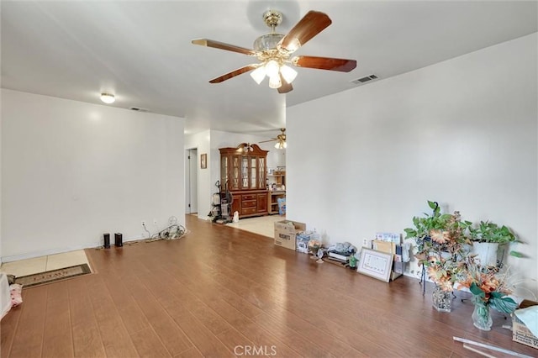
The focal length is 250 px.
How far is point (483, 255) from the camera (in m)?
2.584
